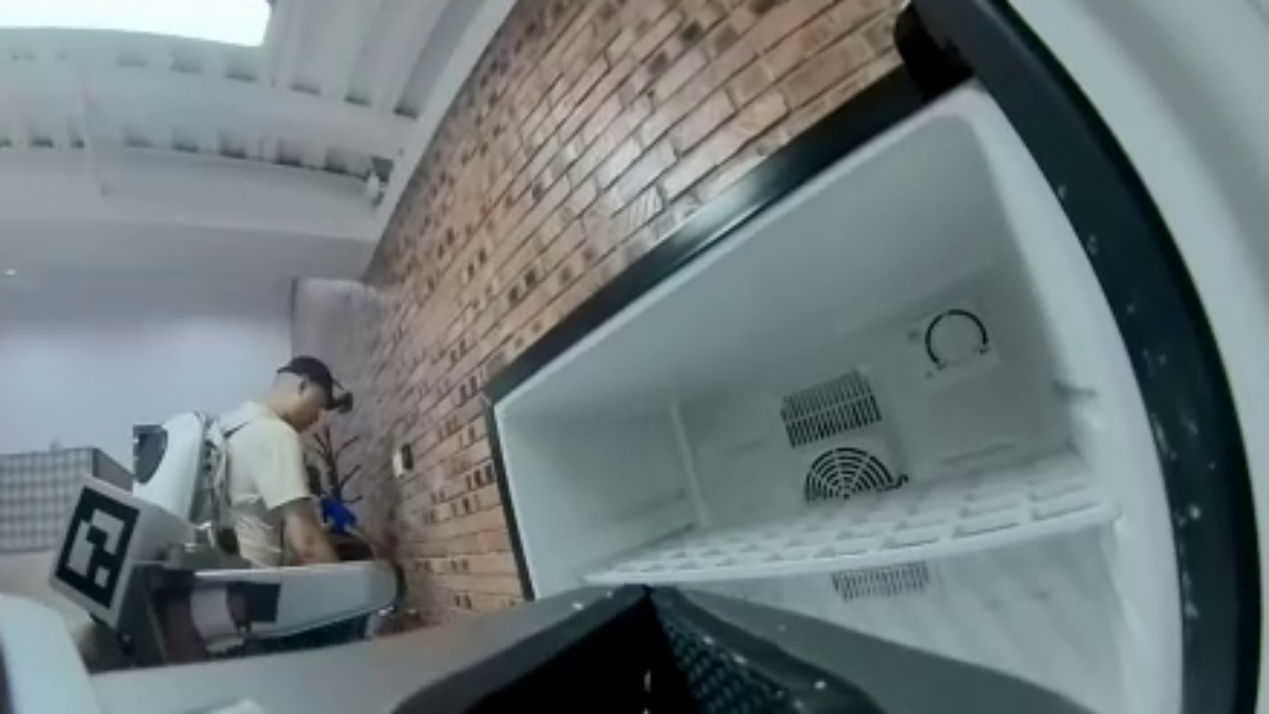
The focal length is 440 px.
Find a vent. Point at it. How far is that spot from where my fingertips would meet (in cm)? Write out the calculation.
Where the fingertips would meet: pixel (626, 583), depth ~ 10.7 cm
Vent: pixel (833, 409), depth ~ 36.8 cm
Ahead = object depth - fingertip depth = 36.8 - 10.7 = 26.1 cm
Right of the fingertips ~ 16.5 cm
Down from the fingertips ~ -2.5 cm
Straight-line distance = sqrt(ahead**2 + right**2 + down**2) = sqrt(26.1**2 + 16.5**2 + (-2.5)**2) = 31.0 cm
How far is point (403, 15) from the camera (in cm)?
122.9
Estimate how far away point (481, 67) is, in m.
1.129
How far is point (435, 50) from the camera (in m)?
1.420
